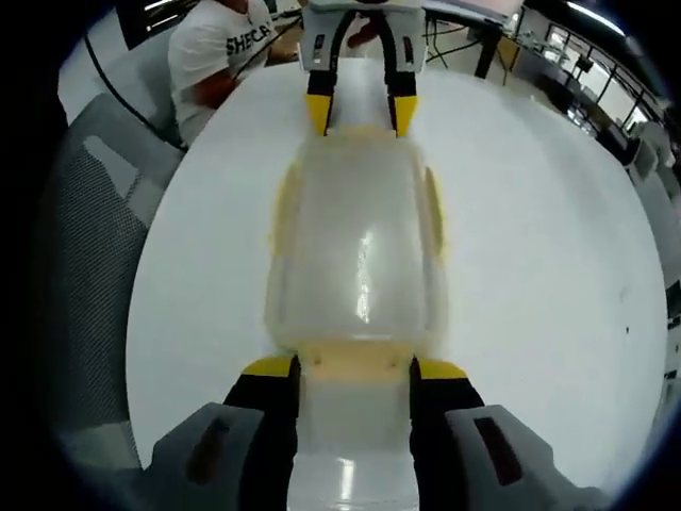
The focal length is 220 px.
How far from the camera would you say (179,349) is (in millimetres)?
125

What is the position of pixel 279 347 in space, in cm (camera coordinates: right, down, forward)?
(-4.3, 5.4, 12.7)

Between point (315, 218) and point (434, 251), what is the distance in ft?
0.285

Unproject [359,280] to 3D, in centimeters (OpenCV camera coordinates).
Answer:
(0.7, 1.3, 13.8)

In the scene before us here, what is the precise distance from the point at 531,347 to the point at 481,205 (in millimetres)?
123

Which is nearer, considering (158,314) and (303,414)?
(303,414)

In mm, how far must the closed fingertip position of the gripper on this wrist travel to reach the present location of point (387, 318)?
24

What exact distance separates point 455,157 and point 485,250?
100mm

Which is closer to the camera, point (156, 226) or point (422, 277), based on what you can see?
point (422, 277)

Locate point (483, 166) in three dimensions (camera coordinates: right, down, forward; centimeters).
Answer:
(13.4, -9.2, 18.2)

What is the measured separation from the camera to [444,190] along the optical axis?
0.169m

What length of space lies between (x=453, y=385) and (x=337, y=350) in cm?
6.8

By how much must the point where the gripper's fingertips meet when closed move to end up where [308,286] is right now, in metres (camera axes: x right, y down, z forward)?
(-0.037, -0.038, 0.012)

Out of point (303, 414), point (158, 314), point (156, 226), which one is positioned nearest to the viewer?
point (303, 414)

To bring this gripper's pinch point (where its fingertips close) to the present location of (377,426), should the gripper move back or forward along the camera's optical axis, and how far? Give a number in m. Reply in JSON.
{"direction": "back", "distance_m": 0.020}

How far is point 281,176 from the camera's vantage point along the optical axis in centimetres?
17.7

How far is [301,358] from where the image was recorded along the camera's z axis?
12.1 cm

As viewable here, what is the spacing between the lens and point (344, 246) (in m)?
0.149

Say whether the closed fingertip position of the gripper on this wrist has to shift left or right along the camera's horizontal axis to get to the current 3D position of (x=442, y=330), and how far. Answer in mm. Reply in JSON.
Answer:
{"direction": "right", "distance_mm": 48}

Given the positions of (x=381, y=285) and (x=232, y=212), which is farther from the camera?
(x=232, y=212)

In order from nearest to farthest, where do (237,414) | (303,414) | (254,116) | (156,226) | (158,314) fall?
1. (237,414)
2. (303,414)
3. (158,314)
4. (156,226)
5. (254,116)

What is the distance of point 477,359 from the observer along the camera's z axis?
0.395 feet

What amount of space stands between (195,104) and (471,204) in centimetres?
69.0

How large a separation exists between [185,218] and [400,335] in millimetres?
203

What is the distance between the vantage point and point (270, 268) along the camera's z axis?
14.6 centimetres

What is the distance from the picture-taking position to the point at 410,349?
12.2 cm

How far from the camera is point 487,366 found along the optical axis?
0.387 ft
